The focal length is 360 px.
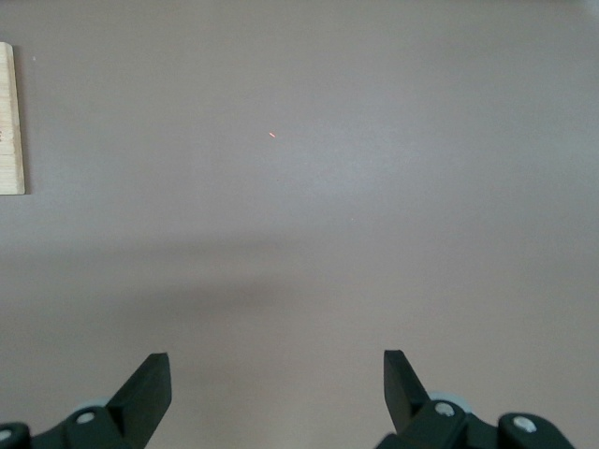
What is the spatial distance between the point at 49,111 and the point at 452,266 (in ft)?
2.383

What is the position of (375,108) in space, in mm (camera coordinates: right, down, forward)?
(124, -197, 604)

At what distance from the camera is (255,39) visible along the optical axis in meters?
0.589

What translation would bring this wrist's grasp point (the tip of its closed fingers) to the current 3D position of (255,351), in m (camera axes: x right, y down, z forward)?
(-0.071, 0.160, 0.469)

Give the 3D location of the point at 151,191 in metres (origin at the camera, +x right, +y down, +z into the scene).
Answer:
(-0.252, -0.058, 0.604)

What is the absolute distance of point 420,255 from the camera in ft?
2.059

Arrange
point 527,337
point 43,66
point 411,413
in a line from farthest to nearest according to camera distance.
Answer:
point 527,337 > point 43,66 > point 411,413

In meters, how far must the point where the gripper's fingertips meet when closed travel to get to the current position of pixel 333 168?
0.478

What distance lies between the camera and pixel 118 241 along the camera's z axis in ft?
1.999

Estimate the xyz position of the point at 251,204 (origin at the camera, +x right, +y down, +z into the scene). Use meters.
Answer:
(-0.085, -0.036, 0.611)

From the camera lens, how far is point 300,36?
591mm

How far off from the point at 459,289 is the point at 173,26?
0.654 m

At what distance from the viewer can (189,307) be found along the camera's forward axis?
62.2cm

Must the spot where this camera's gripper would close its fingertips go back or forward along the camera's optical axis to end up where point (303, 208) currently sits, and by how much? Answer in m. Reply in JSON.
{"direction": "forward", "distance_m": 0.451}

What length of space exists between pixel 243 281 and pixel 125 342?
0.233m

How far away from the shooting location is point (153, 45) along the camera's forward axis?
1.918ft

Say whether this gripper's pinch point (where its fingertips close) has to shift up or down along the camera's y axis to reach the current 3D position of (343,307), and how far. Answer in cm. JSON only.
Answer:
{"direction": "down", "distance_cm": 8.2}

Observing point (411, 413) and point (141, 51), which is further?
point (141, 51)

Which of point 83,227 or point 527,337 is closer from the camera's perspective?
point 83,227

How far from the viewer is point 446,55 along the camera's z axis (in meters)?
0.601

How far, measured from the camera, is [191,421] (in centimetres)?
64.0

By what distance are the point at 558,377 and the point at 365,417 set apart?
360 millimetres

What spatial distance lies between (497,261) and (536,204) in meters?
0.120

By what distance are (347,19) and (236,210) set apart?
366 millimetres

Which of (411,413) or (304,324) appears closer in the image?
(411,413)

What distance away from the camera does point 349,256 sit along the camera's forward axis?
2.047 feet

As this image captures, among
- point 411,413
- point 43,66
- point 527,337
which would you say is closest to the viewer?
point 411,413
